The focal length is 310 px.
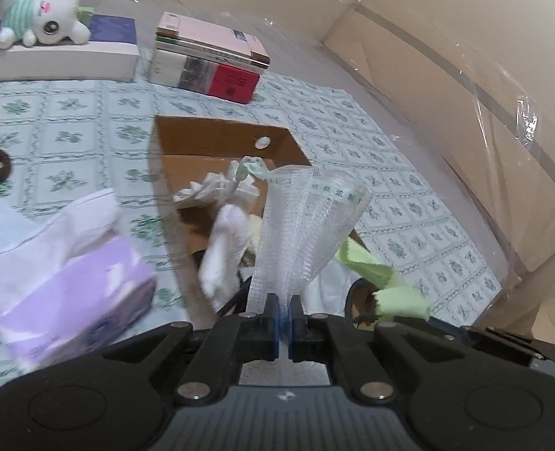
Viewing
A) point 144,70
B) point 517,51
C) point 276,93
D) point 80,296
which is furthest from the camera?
point 517,51

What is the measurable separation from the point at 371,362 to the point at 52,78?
0.601 metres

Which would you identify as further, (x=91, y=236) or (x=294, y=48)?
(x=294, y=48)

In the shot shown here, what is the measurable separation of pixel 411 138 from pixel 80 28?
1.082 meters

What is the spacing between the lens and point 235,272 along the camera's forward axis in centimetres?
27.0

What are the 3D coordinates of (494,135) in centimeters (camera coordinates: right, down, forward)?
(82.4, -34.3, 94.8)

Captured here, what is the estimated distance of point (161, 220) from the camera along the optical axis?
328 mm

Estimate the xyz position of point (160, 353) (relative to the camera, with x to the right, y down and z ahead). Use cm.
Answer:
(-3.1, 3.4, 7.4)

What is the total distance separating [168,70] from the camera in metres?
0.520

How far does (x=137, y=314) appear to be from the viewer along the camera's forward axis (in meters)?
0.245

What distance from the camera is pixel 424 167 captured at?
90.8 cm

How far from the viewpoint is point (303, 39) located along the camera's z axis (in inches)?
56.04

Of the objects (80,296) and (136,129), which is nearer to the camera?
(80,296)

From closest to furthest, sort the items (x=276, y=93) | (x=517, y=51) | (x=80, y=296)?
(x=80, y=296) < (x=276, y=93) < (x=517, y=51)

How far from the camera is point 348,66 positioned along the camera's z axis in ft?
4.589

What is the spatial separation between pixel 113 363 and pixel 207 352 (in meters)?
0.025

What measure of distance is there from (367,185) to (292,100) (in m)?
0.290

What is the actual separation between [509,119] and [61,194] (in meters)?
1.321

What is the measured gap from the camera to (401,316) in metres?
0.183

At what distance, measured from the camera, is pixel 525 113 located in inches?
32.99

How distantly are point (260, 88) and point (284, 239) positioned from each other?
2.123 ft

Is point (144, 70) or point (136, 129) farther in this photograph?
point (144, 70)

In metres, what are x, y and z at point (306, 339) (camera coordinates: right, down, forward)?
(0.009, 0.038, 0.099)
